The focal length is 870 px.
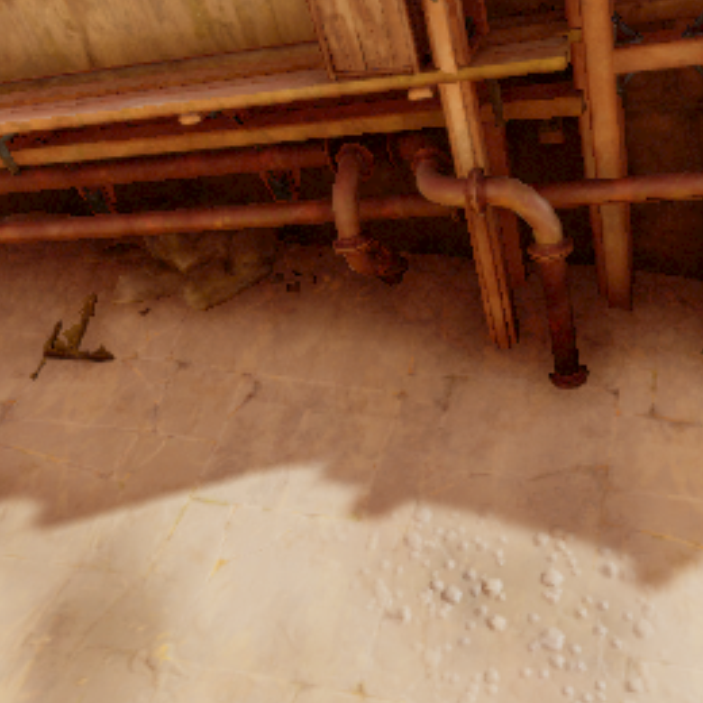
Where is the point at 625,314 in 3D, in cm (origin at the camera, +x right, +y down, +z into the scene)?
(189, -23, 580)

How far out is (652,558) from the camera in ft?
14.9

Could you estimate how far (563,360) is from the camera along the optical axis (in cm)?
549

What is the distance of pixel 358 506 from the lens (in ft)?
17.2

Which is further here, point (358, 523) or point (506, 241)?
point (506, 241)

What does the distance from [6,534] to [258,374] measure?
189cm

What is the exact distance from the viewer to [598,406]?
5.41m

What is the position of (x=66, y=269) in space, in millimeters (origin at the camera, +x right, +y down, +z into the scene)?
(-2149, -572, 7259)

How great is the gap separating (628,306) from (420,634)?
271 cm

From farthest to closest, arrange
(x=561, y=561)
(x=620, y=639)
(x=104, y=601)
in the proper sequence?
1. (x=104, y=601)
2. (x=561, y=561)
3. (x=620, y=639)

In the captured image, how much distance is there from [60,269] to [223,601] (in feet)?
11.2

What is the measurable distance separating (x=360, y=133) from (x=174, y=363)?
2072 millimetres

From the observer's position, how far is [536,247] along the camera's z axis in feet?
16.8

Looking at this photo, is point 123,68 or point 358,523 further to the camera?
point 123,68

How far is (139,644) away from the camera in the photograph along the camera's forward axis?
4.83 m

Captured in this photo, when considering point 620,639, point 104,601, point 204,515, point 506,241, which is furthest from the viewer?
point 506,241

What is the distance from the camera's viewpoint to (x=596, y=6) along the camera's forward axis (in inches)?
191

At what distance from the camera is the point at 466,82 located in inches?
196

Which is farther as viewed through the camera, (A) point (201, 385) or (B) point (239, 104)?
(A) point (201, 385)

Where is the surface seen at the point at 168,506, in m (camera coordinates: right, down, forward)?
(-1.12, 1.01, 5.57)

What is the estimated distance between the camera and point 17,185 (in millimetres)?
7266

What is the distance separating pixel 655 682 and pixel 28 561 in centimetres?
377

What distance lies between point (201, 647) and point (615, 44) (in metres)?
4.07
